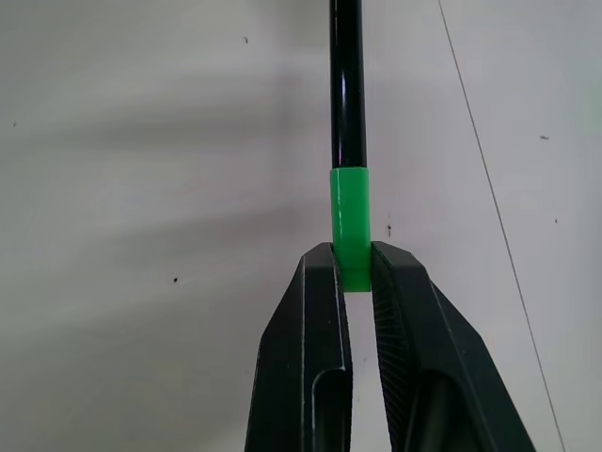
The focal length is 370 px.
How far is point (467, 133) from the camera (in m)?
0.24
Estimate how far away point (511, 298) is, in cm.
24.5
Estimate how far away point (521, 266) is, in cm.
25.5
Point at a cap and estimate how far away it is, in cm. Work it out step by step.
Location: (351, 220)
Edge pixels: (349, 168), (353, 291)
Apparent span = √((353 - 349)² + (291 - 168)²) = 123 px
Real span ≈ 3.2 cm
Depth = focal length × real span / apparent span = 370 × 3.2 / 123 = 9.6 cm
